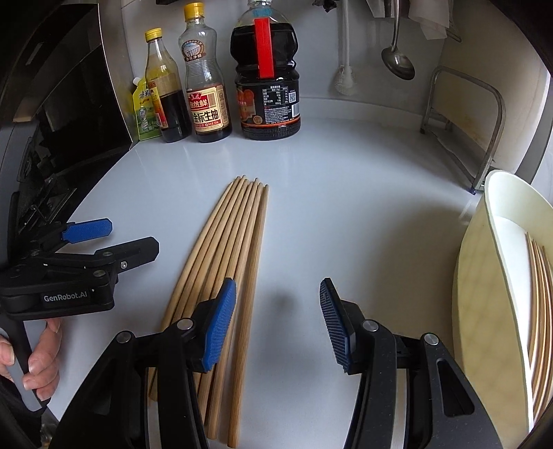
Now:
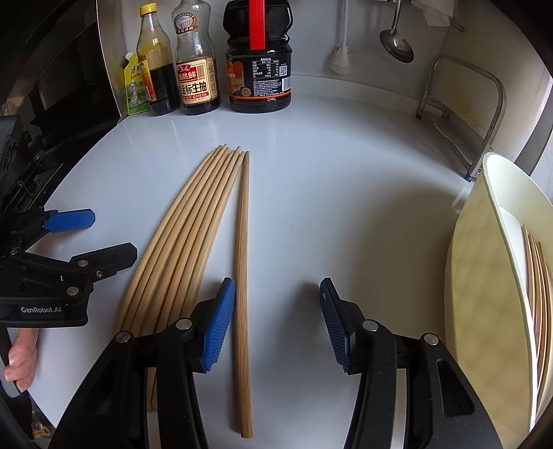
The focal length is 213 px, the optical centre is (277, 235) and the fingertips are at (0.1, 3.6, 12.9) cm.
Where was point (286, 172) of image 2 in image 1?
[303, 201]
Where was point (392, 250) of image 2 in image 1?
[403, 268]
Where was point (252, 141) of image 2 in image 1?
[267, 169]
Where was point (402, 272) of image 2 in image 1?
[412, 288]
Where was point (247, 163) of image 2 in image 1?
[266, 194]
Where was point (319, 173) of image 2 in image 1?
[334, 200]
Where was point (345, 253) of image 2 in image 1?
[359, 273]
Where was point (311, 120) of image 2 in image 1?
[322, 145]
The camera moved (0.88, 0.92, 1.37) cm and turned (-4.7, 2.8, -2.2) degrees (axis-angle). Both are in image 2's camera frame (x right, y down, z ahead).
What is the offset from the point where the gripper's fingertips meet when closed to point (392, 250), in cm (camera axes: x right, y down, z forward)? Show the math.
Match in image 1: (403, 268)
Lens distortion: too large to triangulate
Depth by eye ≈ 14.4 cm
Right of the camera ≈ 8.7 cm
Down from the camera ≈ 1.1 cm
Offset = (right, down, depth) - fingertips = (8.7, 1.1, 14.4) - (0.1, 3.6, 12.9) = (8.6, -2.5, 1.5) cm
Would closing now pinch that exact spot? no
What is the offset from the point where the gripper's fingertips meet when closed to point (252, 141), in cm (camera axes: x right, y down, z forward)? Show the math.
Match in image 1: (267, 169)
Lens distortion: small
Corrected for the turn = (267, 169) rotated by (4.7, -2.8, 2.2) degrees = (259, 148)
Parallax in x = 259 - 252 = 7 px, too small to triangulate
Depth by eye ≈ 23.3 cm
Right of the camera ≈ -3.0 cm
Down from the camera ≈ -11.1 cm
Offset = (right, down, depth) - fingertips = (-3.0, -11.1, 23.3) - (0.1, 3.6, 12.9) = (-3.1, -14.7, 10.4) cm
Would closing now pinch that exact spot? no
